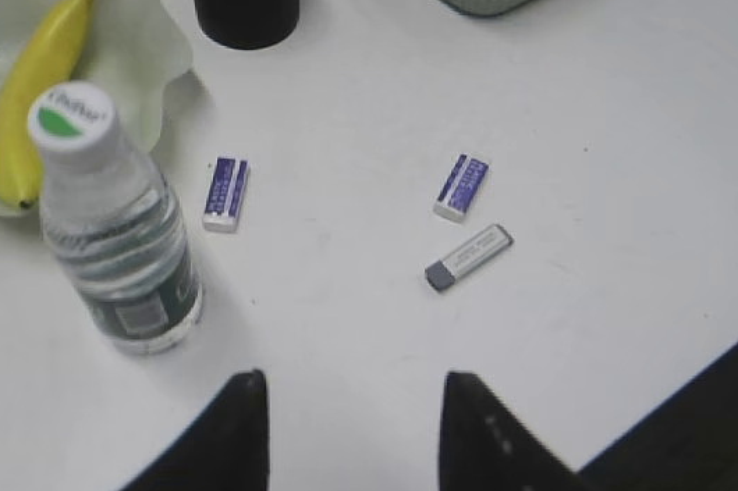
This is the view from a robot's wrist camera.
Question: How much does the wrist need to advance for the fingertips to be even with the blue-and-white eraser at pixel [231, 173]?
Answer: 321 millimeters

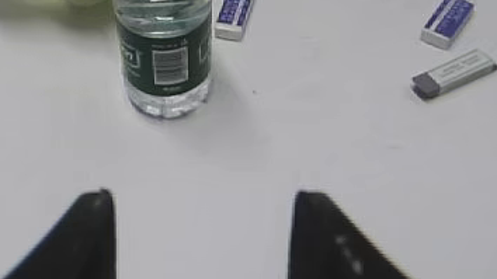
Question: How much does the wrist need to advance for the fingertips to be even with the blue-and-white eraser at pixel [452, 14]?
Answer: 365 millimeters

